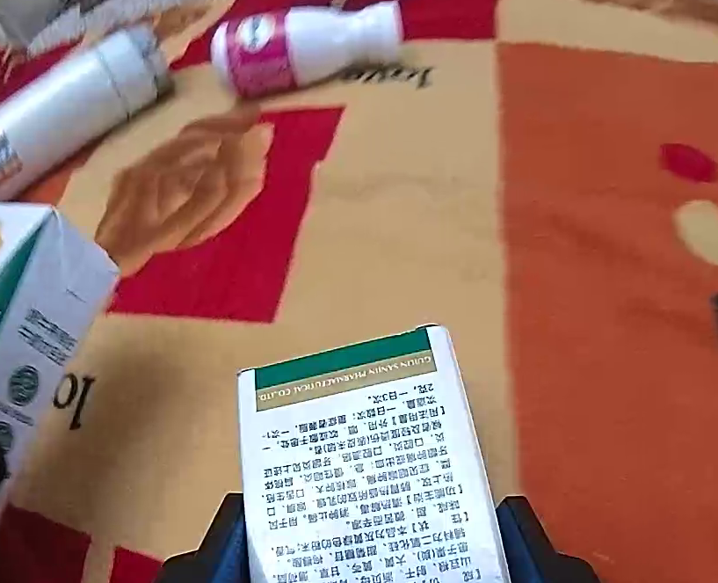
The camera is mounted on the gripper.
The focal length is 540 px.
Give the depth of the point at column 642, row 101 relative to the camera. In inches, please. Digits only.
10

Tell me which of the point at column 10, row 536 and the point at column 452, row 572 is more distant from the lens.
point at column 10, row 536

Please estimate how far the point at column 155, row 192 lies from the point at column 642, row 101. In inches, please. Digits only.
10

Need the closer of the point at column 453, row 164 and the point at column 458, row 434 to the camera.
point at column 458, row 434

which one closer to camera, the point at column 155, row 192 or the point at column 633, row 155?
point at column 633, row 155

how far away is the point at column 10, row 536 from the point at column 458, row 434
In inches, please. Digits only.
7

